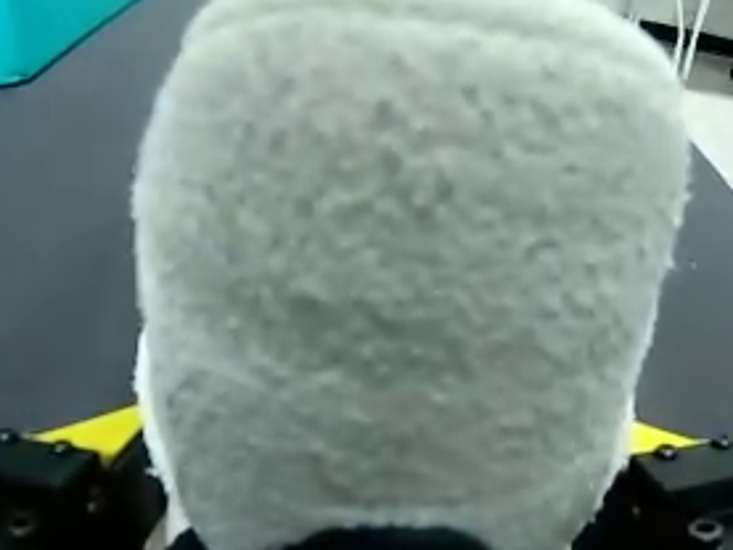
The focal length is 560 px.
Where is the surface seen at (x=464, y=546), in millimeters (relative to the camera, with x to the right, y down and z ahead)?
(12, 33, 62)

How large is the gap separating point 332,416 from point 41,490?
0.145 feet

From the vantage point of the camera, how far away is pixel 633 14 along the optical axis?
9.280ft

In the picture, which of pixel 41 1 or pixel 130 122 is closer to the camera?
pixel 130 122

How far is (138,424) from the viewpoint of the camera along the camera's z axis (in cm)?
9.4

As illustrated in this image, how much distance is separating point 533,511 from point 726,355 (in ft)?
0.467

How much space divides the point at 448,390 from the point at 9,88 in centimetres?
35.6

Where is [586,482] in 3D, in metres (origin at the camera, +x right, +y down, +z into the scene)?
(0.028, 0.027, 0.064)

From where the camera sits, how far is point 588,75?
4.5cm

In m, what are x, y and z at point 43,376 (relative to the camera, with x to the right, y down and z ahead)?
(-0.093, 0.032, 0.142)

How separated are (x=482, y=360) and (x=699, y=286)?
17.7 centimetres

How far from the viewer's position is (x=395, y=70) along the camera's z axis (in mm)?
44

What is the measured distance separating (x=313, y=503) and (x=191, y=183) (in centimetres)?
3.8

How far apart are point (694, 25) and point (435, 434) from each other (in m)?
3.250

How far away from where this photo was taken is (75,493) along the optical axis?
0.223ft

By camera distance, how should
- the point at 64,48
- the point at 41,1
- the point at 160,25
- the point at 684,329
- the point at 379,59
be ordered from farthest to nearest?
the point at 160,25, the point at 64,48, the point at 41,1, the point at 684,329, the point at 379,59

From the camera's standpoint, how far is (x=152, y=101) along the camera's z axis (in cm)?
27.5

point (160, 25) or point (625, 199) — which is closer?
point (625, 199)

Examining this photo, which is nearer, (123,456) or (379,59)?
(379,59)

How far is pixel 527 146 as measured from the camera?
0.153 ft

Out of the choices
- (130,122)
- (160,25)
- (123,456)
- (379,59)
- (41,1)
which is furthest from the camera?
(160,25)

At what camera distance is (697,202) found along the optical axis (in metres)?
0.233

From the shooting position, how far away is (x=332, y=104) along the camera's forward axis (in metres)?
0.046
